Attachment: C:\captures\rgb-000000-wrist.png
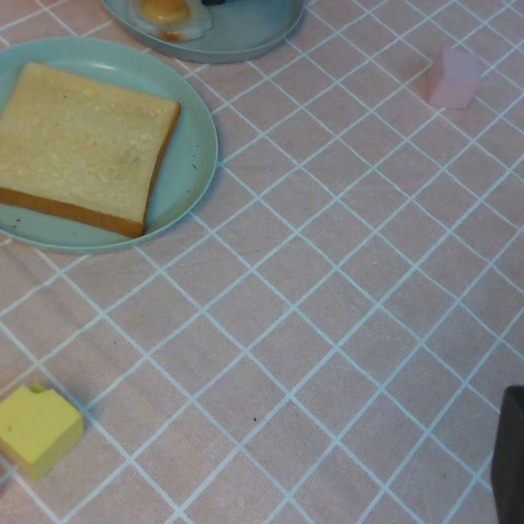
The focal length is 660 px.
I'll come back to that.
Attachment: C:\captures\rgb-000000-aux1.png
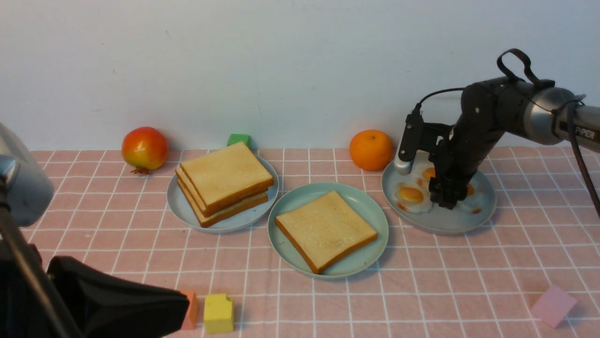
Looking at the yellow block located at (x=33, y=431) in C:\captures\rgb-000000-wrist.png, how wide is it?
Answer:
5 centimetres
